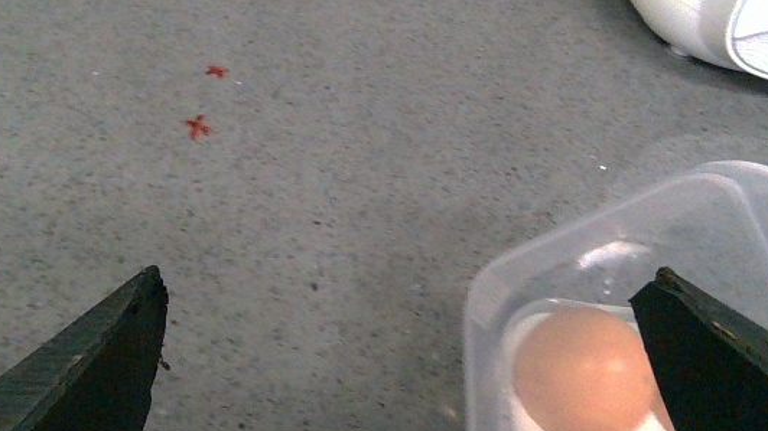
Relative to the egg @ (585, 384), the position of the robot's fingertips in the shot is higher.
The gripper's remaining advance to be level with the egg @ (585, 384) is 0.031 meters.
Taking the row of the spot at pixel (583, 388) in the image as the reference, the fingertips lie above it.
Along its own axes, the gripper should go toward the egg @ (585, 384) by 0.057 meters to the right and 0.063 meters down.
